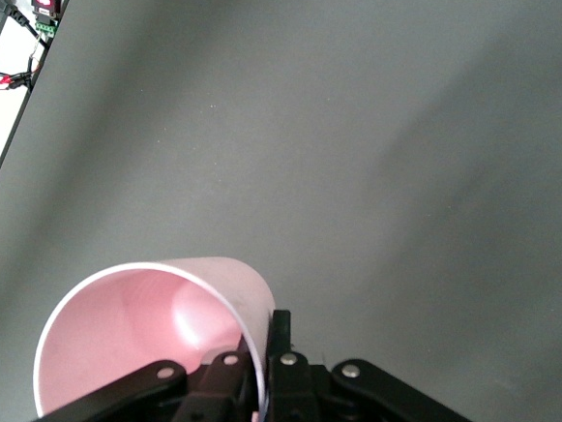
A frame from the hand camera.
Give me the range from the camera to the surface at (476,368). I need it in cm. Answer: 56.5cm.
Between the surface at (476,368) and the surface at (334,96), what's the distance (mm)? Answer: It's about 459mm.
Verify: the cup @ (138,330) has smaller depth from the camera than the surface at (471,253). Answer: yes
